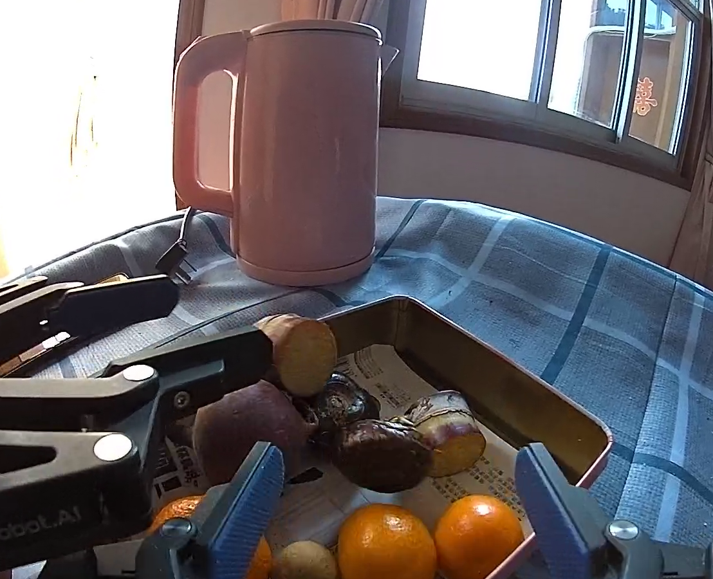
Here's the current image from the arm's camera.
Is point [524, 516] nearer than 3 inches to the camera or not?
no

closer to camera: point [454, 307] or point [120, 196]? Tell me briefly.
Point [454, 307], I think.

How far from the camera would you say point [503, 397] is in inches? Answer in a sentence.
Point [503, 397] sits about 7.3 inches away.

If I'm looking through this camera, how far away is point [646, 401] in inches? Tell me briefly.
Around 8.3 inches.

Point [524, 161] or point [573, 237]: which one is farther away from the camera? Answer in a sentence.
Point [524, 161], it's more distant.

Taking depth into account, what's the distance between point [524, 161] and point [646, 401] in inches? Tell me briefly.
Estimated: 47.6 inches.

